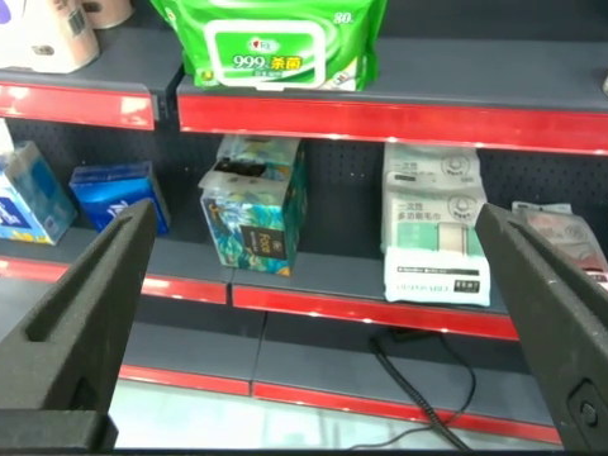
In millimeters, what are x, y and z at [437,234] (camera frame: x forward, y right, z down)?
(707, 224, 12)

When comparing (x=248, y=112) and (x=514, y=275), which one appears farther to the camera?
(x=248, y=112)

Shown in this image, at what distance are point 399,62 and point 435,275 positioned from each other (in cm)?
36.1

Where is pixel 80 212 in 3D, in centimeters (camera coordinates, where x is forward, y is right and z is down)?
(87.8, -48.5, -3.4)

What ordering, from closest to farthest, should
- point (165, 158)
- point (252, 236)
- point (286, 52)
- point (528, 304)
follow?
point (528, 304) < point (286, 52) < point (252, 236) < point (165, 158)

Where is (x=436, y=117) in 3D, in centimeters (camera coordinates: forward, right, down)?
(42.6, 13.3, -11.2)

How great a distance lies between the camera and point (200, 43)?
403 mm

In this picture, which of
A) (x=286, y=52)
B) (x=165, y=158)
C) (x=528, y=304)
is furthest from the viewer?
(x=165, y=158)

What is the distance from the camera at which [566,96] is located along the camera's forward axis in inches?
16.64

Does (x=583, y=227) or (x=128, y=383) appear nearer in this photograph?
(x=583, y=227)

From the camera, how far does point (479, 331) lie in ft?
2.320

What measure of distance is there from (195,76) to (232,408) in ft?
2.914

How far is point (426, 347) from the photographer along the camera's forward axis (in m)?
1.026

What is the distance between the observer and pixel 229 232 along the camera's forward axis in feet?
2.226

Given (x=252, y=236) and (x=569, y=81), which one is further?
(x=252, y=236)

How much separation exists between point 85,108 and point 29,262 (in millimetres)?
493

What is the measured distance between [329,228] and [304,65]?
0.448 metres

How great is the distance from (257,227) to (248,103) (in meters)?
0.251

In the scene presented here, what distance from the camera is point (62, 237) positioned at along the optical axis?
2.741ft

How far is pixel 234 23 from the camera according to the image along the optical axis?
0.379m

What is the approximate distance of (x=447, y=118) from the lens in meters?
0.425

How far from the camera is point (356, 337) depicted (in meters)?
1.042

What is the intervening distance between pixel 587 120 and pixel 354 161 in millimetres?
486
